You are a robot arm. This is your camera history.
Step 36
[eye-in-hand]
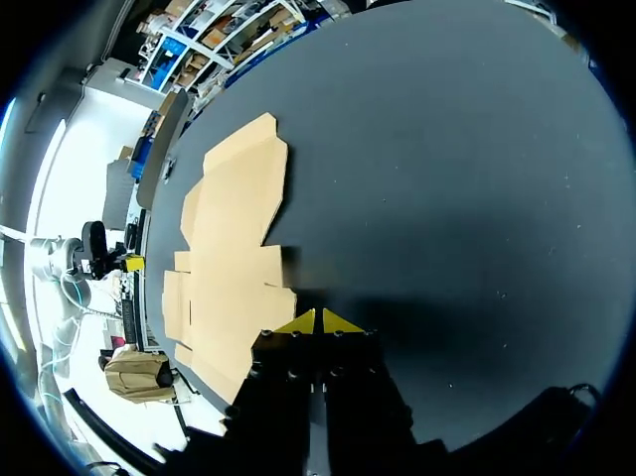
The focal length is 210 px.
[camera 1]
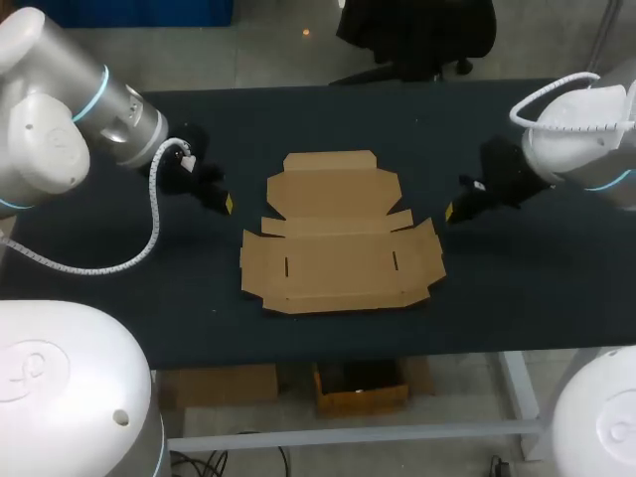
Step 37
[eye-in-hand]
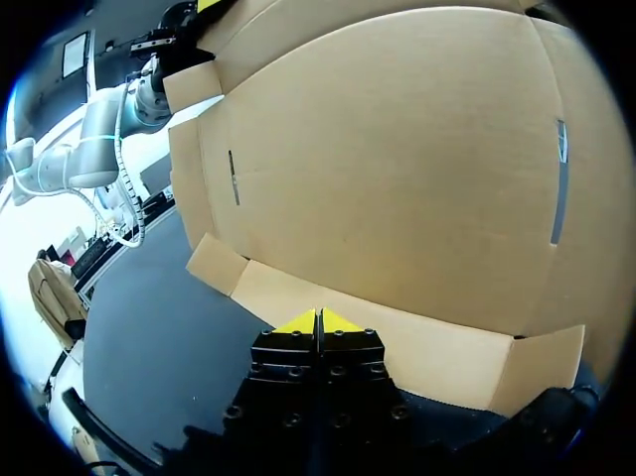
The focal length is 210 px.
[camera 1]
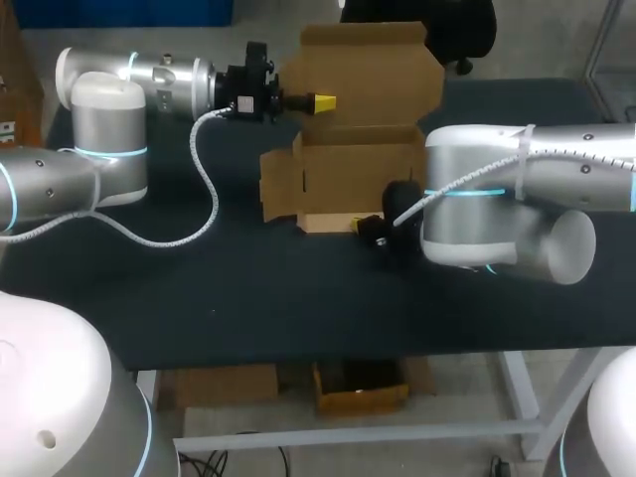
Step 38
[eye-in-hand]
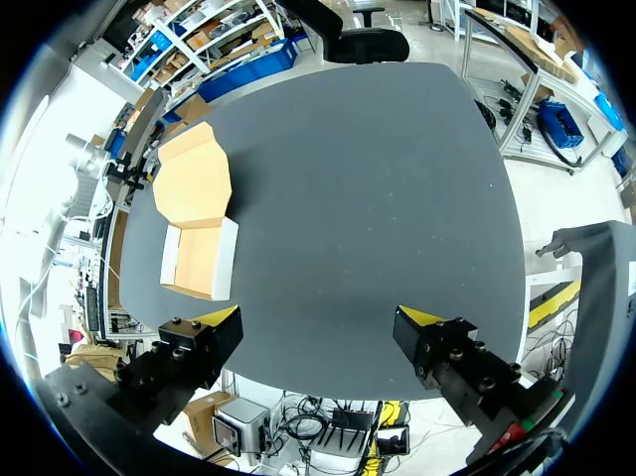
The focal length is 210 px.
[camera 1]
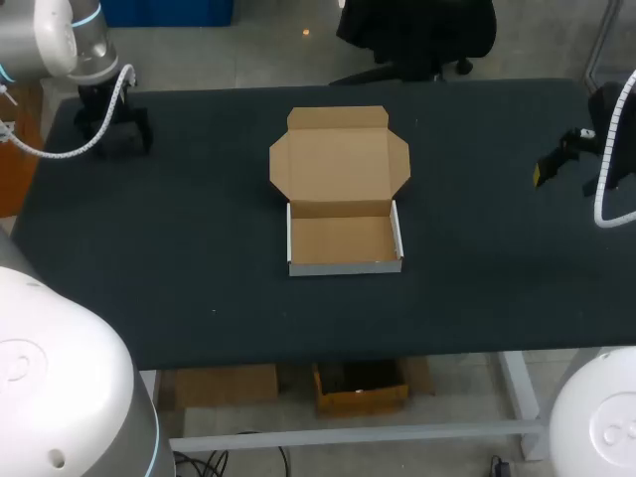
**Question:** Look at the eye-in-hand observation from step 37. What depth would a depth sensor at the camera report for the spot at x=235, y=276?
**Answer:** 16.8 cm

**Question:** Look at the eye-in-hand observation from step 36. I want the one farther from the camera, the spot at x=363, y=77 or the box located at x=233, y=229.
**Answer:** the box located at x=233, y=229

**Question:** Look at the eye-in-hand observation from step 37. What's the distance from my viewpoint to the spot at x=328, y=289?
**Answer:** 13.4 cm

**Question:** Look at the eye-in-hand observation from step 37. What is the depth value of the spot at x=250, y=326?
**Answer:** 12.4 cm

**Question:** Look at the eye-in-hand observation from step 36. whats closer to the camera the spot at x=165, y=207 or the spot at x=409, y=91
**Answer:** the spot at x=409, y=91

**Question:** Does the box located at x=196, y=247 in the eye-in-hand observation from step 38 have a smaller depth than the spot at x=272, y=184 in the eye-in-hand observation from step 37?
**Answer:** no

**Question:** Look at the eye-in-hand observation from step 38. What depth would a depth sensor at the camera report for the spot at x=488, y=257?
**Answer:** 22.4 cm

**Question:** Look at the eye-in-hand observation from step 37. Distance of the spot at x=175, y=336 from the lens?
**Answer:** 12.6 cm

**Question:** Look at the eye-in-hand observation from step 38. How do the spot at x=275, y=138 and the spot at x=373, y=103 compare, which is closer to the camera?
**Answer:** the spot at x=373, y=103

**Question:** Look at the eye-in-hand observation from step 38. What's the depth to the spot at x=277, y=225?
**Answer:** 34.2 cm

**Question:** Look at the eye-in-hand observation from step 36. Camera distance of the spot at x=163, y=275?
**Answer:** 41.0 cm

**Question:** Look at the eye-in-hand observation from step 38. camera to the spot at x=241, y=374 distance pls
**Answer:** 29.9 cm

